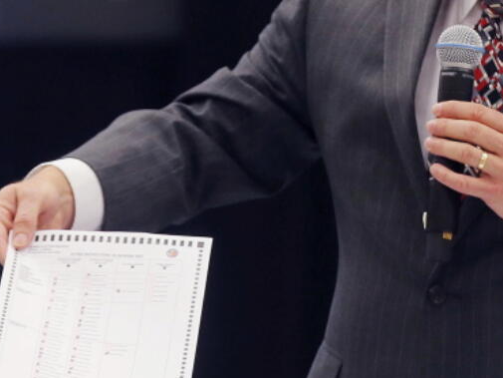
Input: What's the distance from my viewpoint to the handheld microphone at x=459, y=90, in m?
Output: 2.432 m
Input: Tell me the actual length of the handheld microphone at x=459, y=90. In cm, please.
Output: 23.6 cm
